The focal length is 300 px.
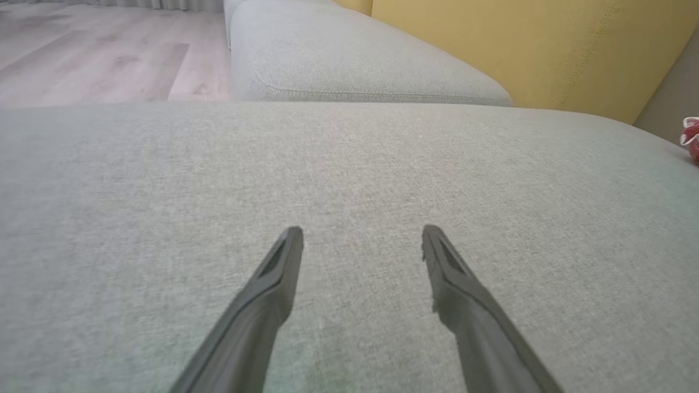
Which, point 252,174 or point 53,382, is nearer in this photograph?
point 53,382

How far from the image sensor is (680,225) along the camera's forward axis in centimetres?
20.3

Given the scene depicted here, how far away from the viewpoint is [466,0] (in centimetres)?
82.3

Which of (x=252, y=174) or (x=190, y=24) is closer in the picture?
(x=252, y=174)

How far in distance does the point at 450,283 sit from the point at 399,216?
9.0cm

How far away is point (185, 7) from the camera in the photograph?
2905 millimetres

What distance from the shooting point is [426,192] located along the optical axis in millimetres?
187

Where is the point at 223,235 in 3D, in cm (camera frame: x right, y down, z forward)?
(-5.9, 1.8, 14.3)

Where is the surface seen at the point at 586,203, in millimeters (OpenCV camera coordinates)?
(168, 5, 203)

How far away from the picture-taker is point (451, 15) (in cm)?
88.3

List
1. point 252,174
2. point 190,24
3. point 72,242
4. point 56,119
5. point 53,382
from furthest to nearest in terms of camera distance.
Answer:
point 190,24 > point 56,119 > point 252,174 > point 72,242 > point 53,382

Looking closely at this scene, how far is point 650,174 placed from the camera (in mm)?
270

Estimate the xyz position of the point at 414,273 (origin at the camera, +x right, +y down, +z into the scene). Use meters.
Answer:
(0.030, 0.036, 0.136)

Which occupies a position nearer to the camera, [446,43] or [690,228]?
[690,228]

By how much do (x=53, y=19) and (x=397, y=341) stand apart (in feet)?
10.261

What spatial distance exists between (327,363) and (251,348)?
49 millimetres

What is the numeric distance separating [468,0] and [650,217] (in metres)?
0.825

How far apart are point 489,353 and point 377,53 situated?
63.9 cm

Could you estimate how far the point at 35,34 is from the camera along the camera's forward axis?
1762mm

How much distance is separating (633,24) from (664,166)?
407mm

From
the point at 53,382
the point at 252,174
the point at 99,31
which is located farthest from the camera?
the point at 99,31

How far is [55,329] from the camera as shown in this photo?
3.99 inches

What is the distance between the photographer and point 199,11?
9.527ft
